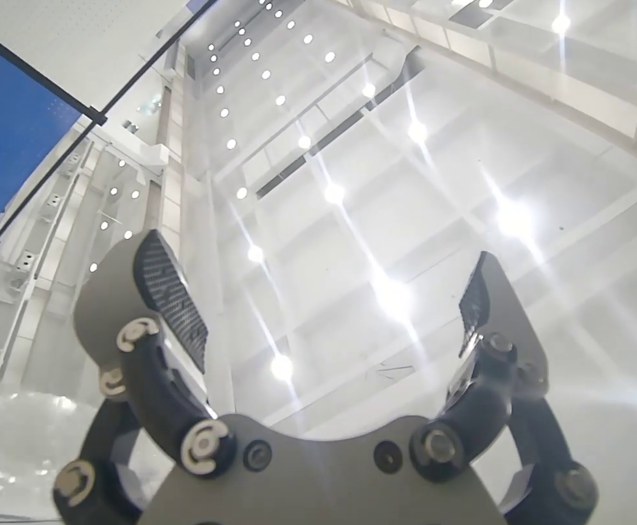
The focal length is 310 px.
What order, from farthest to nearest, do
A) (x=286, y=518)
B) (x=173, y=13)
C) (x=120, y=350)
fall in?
1. (x=173, y=13)
2. (x=120, y=350)
3. (x=286, y=518)

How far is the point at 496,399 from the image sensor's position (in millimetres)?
72

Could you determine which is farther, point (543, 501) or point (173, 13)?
point (173, 13)

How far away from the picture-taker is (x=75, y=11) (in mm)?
1515

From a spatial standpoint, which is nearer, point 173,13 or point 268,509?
point 268,509

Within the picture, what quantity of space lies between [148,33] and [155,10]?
0.446ft

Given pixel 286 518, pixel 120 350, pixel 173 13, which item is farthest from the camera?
pixel 173 13

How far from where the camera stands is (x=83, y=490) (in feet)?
0.22

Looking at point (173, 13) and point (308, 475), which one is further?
point (173, 13)

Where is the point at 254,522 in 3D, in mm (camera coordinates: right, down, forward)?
(-11, 44, 54)

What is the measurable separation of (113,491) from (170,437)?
2.0cm

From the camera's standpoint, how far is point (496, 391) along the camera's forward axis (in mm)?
74

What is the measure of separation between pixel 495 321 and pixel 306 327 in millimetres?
5269

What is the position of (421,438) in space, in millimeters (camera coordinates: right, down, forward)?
(19, 33, 60)

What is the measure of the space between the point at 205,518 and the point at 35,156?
9.180 ft

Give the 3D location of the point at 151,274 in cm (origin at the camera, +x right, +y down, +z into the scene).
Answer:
(-4.9, 0.4, 9.2)

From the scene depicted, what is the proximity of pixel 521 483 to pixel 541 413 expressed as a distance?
0.056 feet

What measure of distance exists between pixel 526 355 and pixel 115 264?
0.387 feet

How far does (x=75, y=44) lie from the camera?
1621 millimetres

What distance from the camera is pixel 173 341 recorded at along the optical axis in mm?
88

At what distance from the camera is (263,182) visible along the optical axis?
6.72 m

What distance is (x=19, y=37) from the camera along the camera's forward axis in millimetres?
1512

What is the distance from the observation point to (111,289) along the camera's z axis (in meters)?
0.09
